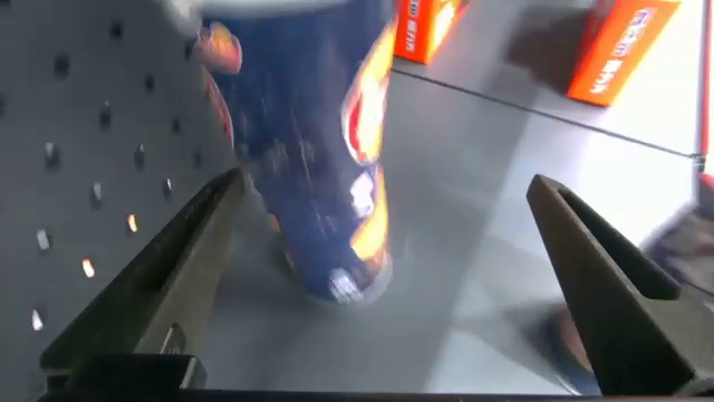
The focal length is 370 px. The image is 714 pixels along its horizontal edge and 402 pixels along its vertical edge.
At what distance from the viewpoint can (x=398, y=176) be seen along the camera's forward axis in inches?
12.27

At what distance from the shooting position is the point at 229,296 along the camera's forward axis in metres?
0.25

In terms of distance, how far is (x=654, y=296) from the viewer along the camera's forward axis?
0.08 meters

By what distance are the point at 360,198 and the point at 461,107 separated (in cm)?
23.6

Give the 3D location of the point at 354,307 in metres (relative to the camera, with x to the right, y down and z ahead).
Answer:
(-0.002, 0.067, 0.243)

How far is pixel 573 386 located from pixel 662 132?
0.860 ft

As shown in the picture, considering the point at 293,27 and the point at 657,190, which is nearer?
the point at 293,27

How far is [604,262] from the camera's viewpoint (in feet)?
0.28

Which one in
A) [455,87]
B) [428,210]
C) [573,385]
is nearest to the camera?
[573,385]

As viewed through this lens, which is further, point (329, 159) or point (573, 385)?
point (573, 385)

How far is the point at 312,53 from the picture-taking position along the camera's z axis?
0.350 ft

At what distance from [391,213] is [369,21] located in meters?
0.19

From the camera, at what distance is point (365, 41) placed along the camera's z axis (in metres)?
0.11

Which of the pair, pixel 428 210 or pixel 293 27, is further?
pixel 428 210

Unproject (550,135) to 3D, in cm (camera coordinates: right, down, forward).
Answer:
(17.8, -6.5, 33.7)

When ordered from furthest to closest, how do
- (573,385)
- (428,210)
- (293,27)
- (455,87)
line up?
1. (455,87)
2. (428,210)
3. (573,385)
4. (293,27)

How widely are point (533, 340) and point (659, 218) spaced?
15.0 cm

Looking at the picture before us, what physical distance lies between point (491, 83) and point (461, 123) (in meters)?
0.07

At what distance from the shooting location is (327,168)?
0.14 metres

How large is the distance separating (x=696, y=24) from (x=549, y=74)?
227mm

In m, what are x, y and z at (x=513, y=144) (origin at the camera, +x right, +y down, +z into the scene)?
(0.141, -0.056, 0.331)

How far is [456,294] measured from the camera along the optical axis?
0.25 meters

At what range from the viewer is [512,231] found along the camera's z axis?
0.28 metres
